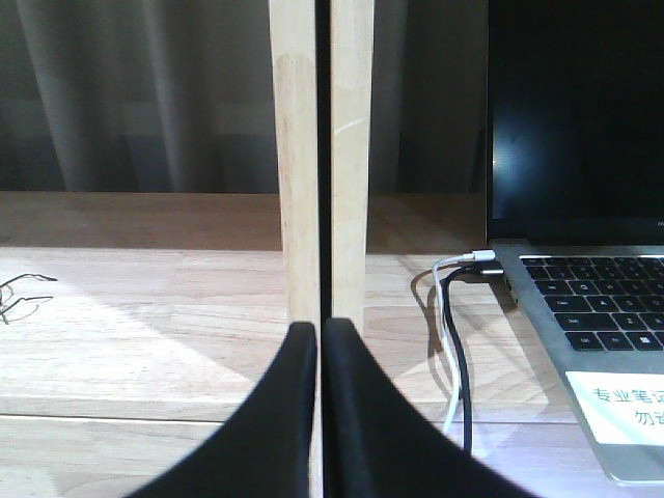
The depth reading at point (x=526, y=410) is 30.7 centimetres.
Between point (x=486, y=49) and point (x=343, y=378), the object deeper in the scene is point (x=486, y=49).
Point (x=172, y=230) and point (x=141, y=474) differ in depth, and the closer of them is point (x=141, y=474).
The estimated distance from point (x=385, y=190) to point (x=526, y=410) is 36.6 centimetres.
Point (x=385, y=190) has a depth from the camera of 63.5 centimetres.
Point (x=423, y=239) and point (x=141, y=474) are 29.5 centimetres apart.
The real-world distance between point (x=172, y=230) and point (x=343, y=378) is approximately 42.7 centimetres.
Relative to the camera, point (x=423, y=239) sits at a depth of 47.4 centimetres.
